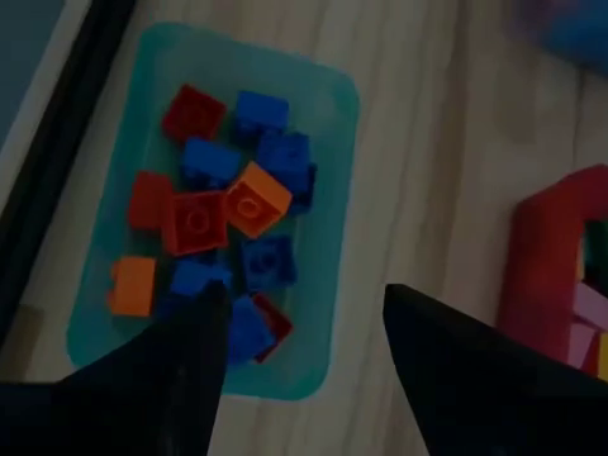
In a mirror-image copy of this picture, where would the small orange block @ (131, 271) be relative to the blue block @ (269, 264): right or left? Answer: Right.
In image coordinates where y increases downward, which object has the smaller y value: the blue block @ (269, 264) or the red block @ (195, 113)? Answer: The red block.
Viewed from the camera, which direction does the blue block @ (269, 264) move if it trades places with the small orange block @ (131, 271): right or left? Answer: Left.
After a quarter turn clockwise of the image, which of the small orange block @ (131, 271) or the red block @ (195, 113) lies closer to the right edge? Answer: The red block.
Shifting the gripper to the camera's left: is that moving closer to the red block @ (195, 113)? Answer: Yes.
